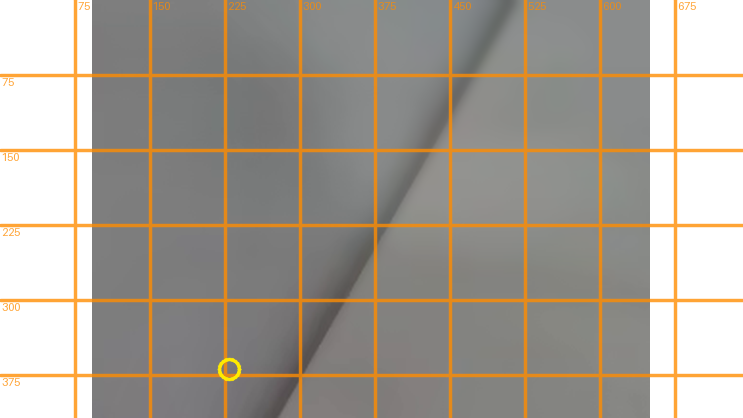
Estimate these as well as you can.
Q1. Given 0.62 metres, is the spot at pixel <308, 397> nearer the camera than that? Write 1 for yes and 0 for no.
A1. 1

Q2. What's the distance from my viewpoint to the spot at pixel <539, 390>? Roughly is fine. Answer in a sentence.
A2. Relative to the camera, the spot at pixel <539, 390> sits at a depth of 0.42 metres.

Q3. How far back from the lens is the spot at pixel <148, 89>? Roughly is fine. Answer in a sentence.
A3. Relative to the camera, the spot at pixel <148, 89> sits at a depth of 0.35 metres.

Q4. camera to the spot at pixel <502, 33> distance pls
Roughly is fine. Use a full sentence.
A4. The camera's distance to the spot at pixel <502, 33> comes out to 0.54 metres.

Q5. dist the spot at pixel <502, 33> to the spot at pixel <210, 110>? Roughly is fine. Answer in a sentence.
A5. The segment joining the spot at pixel <502, 33> and the spot at pixel <210, 110> has a length of 0.20 metres.

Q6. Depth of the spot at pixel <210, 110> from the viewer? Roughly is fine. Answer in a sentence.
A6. The spot at pixel <210, 110> lies at roughly 0.38 metres from the camera.

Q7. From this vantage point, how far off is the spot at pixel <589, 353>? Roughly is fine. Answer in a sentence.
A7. In camera coordinates, the spot at pixel <589, 353> has a depth of 0.42 metres.

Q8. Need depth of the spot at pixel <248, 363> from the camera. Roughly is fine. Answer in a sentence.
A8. The range from the camera to the spot at pixel <248, 363> is 0.43 metres.

